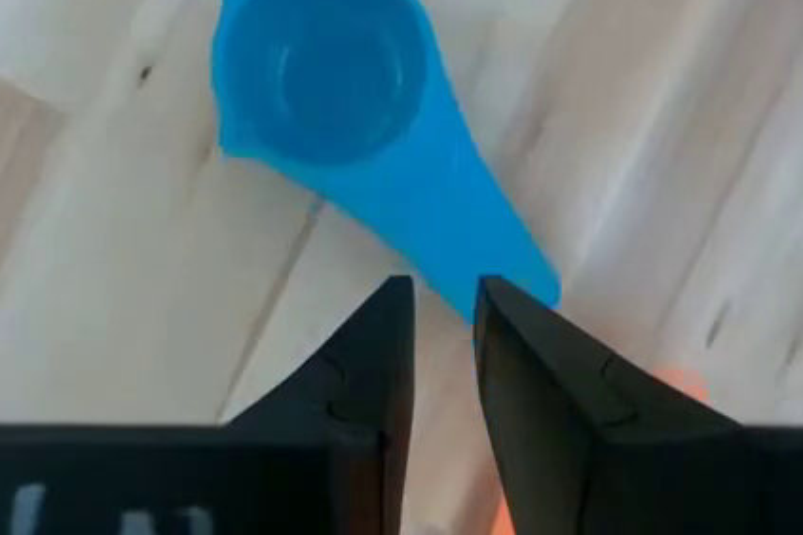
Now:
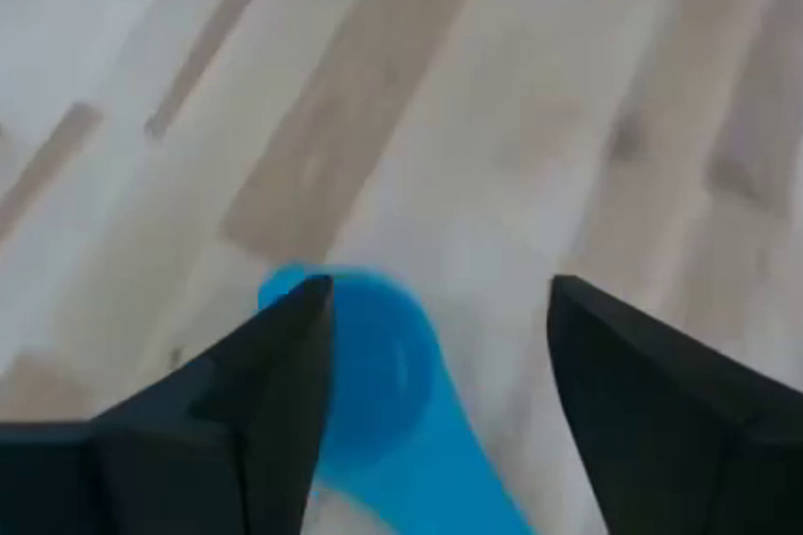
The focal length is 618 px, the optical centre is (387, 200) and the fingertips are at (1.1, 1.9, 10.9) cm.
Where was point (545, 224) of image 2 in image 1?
out of view
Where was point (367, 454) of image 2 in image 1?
[354, 163]
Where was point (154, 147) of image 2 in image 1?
out of view
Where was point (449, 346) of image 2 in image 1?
[450, 51]
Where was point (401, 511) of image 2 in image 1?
[399, 230]
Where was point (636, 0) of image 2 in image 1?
out of view
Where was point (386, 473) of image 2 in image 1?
[376, 187]
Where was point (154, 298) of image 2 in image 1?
[117, 6]
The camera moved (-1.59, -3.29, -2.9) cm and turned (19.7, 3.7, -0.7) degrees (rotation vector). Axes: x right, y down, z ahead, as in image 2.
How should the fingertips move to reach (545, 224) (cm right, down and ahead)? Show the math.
Match in image 1: out of view, so can't triangulate
Depth ≈ 26.7 cm
Right of the camera = (x - centre x) × depth / focal length = (545 - 387) × 26.7 / 618 = 6.8 cm
Down from the camera = (y - centre y) × depth / focal length = (224 - 200) × 26.7 / 618 = 1.0 cm
Offset = (right, down, depth) - fingertips = (6.8, 1.0, 26.7) - (1.1, 1.9, 10.9) = (5.7, -0.9, 15.8) cm
Would closing now pinch that exact spot? no
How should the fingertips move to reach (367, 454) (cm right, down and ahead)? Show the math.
Match in image 1: (354, 163)
Lens distortion: small
With the camera's turn undone = (354, 163) rotated by (-19.7, -3.7, 0.7) degrees = (310, 380)
Shift in y = 380 - 454 = -74 px
Pixels from centre = 380 - 200 = 180 px
Depth = (focal length × move down - pixels from centre × move ahead) / shift = (618 × (-3.29) - 180 × (-2.9)) / (-74) = (-2033.22 - (-522)) / (-74) = -1511.22 / (-74) = 20.4 cm
Right of the camera = (x - centre x) × depth / focal length = (367 - 387) × 20.4 / 618 = -0.7 cm
Down from the camera = (y - centre y) × depth / focal length = (454 - 200) × 20.4 / 618 = 8.4 cm
Offset = (right, down, depth) - fingertips = (-0.7, 8.4, 20.4) - (1.1, 1.9, 10.9) = (-1.8, 6.5, 9.5) cm
Would closing now pinch that exact spot? no
